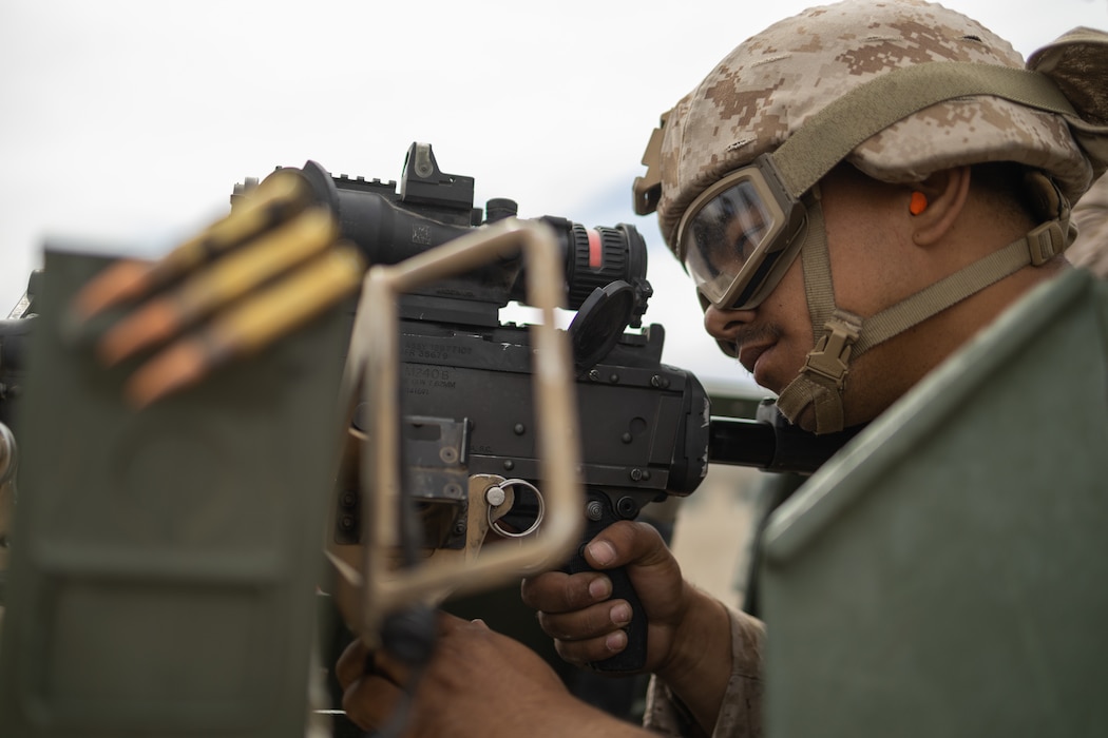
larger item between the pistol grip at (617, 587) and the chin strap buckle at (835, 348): the pistol grip
